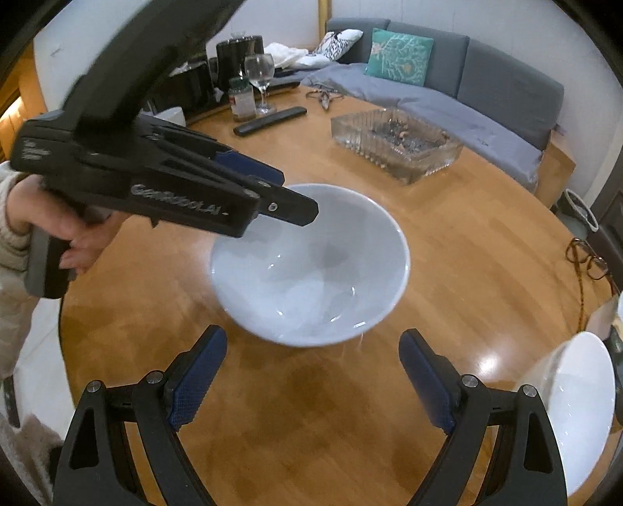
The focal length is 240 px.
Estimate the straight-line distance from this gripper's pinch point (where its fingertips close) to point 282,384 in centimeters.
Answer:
5.3

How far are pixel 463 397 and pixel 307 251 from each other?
0.485 ft

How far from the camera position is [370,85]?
3.101ft

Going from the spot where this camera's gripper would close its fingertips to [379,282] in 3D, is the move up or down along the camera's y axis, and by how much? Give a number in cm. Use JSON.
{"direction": "up", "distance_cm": 2.5}

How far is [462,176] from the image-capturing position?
0.289 metres

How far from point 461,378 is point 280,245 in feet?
0.487

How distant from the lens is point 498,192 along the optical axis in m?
0.274

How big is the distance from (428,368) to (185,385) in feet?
0.302

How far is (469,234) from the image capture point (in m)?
0.224

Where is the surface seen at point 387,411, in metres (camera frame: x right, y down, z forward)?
(0.052, 0.099, 0.135)

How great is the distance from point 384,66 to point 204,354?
163.8 centimetres

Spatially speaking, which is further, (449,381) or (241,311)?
(241,311)

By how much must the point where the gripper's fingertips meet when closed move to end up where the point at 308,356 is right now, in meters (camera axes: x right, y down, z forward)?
(-0.003, 0.028, 0.030)

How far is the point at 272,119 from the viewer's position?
0.374m

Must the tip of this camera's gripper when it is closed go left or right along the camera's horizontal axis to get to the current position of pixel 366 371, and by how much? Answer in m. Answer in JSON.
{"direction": "right", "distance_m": 0.037}

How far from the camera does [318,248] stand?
0.186 meters

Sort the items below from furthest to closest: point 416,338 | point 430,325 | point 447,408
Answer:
point 430,325, point 416,338, point 447,408

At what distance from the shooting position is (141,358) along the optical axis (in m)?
0.153

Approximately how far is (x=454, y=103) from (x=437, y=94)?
0.130m

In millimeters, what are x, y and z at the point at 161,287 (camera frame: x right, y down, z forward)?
(-140, 20, 193)

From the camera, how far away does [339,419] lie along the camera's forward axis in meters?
0.134

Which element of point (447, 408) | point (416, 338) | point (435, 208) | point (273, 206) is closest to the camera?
point (447, 408)

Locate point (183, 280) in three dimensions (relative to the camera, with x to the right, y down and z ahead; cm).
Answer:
(-11.7, 1.4, 19.6)

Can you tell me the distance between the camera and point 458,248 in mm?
212

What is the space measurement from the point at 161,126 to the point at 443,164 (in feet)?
1.090

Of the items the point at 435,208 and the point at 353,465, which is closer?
the point at 353,465

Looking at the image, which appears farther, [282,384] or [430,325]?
[430,325]
